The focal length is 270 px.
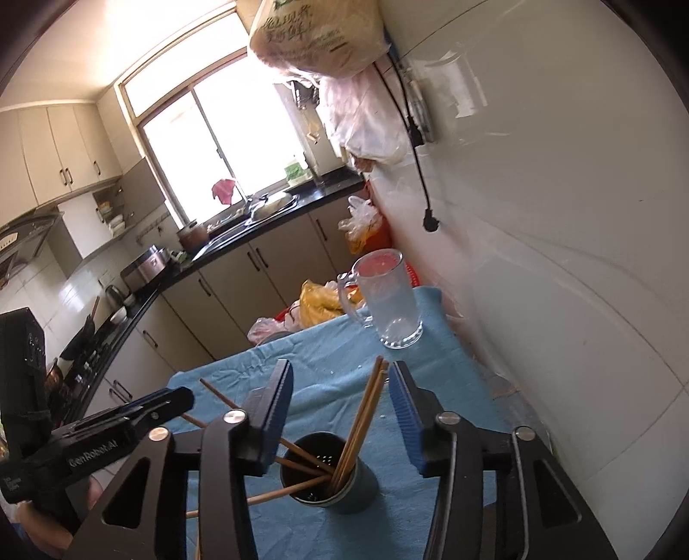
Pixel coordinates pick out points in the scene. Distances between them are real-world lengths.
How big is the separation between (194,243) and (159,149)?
35.36 inches

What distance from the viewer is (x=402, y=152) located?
0.468 m

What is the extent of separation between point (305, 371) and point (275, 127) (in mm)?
1778

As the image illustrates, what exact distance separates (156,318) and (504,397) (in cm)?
171.1

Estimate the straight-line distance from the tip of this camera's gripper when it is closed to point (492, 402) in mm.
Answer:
278

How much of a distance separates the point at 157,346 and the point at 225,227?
99.7cm

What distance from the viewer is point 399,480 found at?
25.9 centimetres

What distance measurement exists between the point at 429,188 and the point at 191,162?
189.2cm

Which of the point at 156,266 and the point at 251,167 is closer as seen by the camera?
the point at 156,266

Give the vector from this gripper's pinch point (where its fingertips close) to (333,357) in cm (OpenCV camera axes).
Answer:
(-1.2, 7.2, 35.0)

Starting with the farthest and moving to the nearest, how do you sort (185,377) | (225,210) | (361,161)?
(225,210) > (361,161) > (185,377)

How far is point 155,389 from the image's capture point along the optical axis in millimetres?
1116

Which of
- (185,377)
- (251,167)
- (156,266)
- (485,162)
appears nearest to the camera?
(485,162)

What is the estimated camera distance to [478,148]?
11.13 inches

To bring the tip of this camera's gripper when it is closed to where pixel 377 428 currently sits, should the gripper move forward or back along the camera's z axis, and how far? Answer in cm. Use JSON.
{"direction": "forward", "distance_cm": 20.3}

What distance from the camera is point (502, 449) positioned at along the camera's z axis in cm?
6.0

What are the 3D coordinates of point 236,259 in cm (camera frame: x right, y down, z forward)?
(-58.3, -21.8, 141.3)

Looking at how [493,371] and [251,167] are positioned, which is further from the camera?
[251,167]

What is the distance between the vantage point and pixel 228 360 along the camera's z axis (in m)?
0.590

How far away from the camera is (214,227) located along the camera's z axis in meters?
1.809

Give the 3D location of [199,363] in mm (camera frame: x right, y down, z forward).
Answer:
(-964, 451, 1598)

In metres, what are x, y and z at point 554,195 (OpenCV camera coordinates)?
(0.220, -0.105, 0.188)

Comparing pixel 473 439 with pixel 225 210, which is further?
pixel 225 210

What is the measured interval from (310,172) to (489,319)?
1578 millimetres

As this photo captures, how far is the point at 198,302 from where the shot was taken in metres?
1.519

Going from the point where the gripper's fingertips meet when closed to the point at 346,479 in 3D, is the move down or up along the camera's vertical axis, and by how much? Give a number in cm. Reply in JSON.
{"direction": "down", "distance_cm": 13.6}

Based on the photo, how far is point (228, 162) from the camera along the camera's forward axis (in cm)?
163.8
